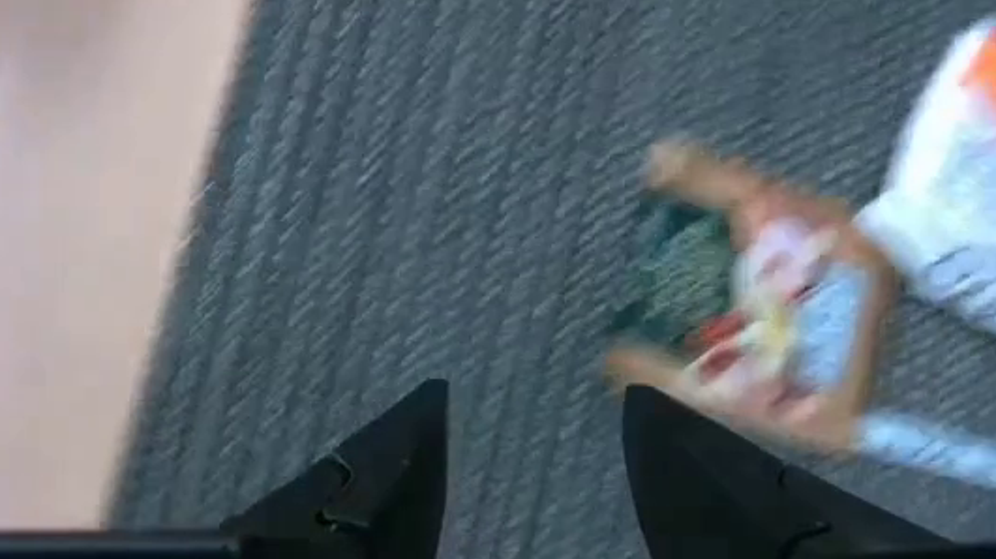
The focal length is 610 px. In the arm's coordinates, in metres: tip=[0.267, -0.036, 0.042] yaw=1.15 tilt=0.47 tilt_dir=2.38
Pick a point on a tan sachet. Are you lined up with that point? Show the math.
Tan sachet: pixel (753, 332)
Where the gripper would land: (505, 401)
Gap right in the picture: about 0.067 m
Gap up in the picture: about 0.018 m
Picture right, in the arm's axes = (cos(yaw), sin(yaw)) = (cos(1.15), sin(1.15)) = (0.408, 0.913)
Picture up, in the arm's axes = (-sin(yaw), cos(yaw)) = (-0.913, 0.408)
Move = gap right * picture right + gap up * picture up = 0.067 * (0.408, 0.913) + 0.018 * (-0.913, 0.408) = (0.011, 0.069) m
Target = tip + move = (0.267, -0.036) + (0.011, 0.069) = (0.278, 0.033) m
Distance to move = sqrt(0.011^2 + 0.069^2) = 0.070 m
Lined up (within 0.02 m)? 0.070 >= 0.02, so no
